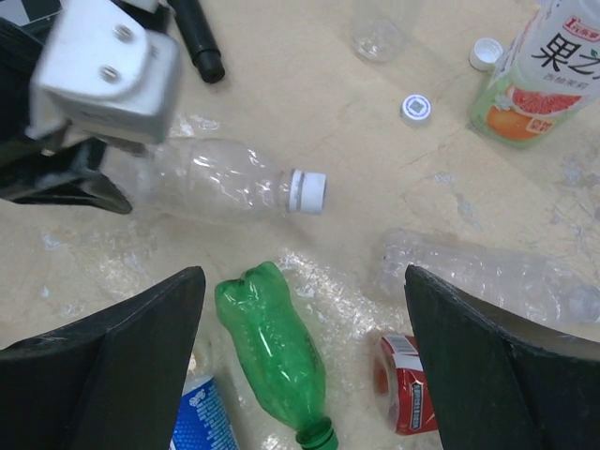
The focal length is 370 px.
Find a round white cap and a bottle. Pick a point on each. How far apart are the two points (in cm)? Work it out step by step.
Round white cap: at (486, 52), depth: about 39.1 cm
Bottle: at (282, 365), depth: about 27.7 cm
Offset across the image: about 36.1 cm
Depth offset = 39.1 - 27.7 = 11.4 cm
Straight-line distance = sqrt(offset across the image^2 + depth offset^2) = sqrt(36.1^2 + 11.4^2) = 37.9 cm
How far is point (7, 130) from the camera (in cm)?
17.3
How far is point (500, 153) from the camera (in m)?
0.379
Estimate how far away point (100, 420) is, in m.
0.076
